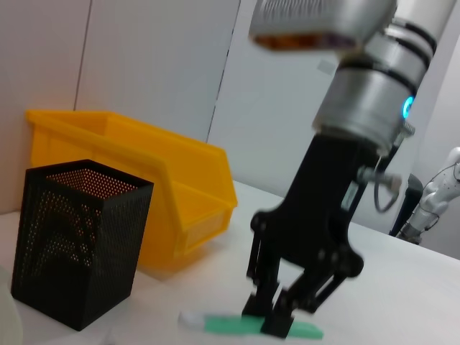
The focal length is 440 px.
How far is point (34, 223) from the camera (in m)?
0.336
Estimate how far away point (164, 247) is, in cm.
44.1
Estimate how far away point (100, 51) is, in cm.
56.1
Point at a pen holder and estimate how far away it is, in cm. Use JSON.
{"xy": [80, 245], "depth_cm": 32.7}
